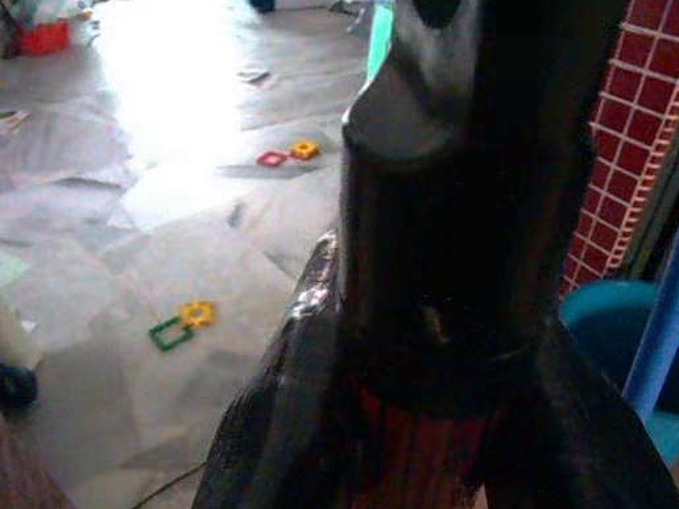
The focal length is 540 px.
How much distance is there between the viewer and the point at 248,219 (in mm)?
1397

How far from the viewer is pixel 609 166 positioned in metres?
0.822

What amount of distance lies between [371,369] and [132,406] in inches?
40.24

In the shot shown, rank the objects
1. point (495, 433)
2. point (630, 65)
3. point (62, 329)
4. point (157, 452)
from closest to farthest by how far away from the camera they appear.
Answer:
point (495, 433) < point (630, 65) < point (157, 452) < point (62, 329)

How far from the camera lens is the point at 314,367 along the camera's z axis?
6.4cm

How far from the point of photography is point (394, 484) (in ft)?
0.240

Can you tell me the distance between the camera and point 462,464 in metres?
0.069

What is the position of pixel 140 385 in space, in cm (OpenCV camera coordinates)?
(-36.5, 24.2, 101.4)

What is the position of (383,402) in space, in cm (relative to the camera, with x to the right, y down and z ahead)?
(0.5, 1.8, 6.4)

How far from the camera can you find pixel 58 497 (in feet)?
2.052

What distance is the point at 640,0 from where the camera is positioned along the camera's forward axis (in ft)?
2.284

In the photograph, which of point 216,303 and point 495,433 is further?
point 216,303

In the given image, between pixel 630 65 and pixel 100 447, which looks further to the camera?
pixel 100 447

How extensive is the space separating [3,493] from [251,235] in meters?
0.922

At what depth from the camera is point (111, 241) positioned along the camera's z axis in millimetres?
1346

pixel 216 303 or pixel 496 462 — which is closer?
pixel 496 462

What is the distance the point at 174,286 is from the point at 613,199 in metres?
0.898

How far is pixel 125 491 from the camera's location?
0.863 m

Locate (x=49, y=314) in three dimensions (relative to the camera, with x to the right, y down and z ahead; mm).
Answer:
(-603, 126, 1164)

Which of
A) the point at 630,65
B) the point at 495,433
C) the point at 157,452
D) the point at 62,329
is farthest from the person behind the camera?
the point at 62,329

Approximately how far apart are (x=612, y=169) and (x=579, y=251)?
16.6cm

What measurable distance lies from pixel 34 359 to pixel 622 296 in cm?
105.2

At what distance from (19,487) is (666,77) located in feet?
2.891
